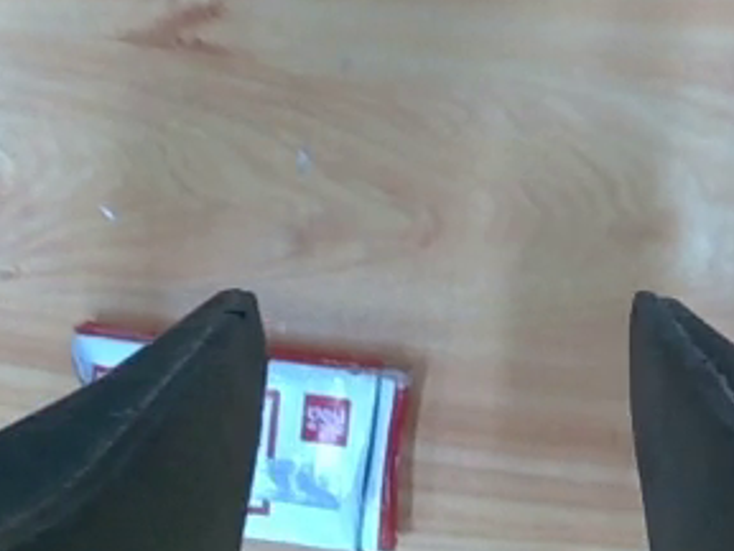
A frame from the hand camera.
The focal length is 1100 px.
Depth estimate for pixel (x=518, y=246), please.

That's 22.9 centimeters.

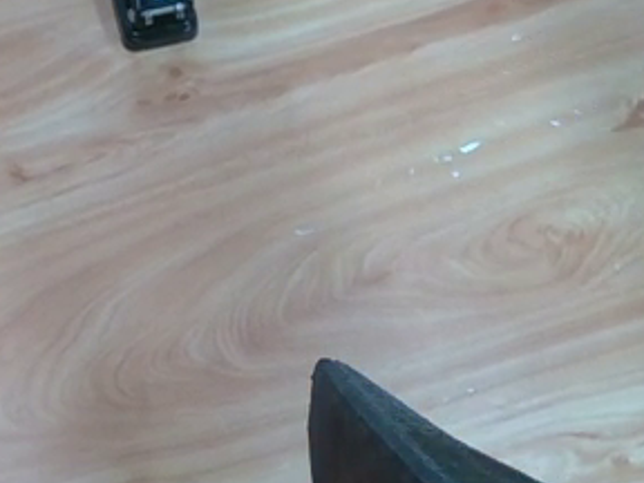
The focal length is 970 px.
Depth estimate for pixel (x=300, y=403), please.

That's 38.3 centimeters.

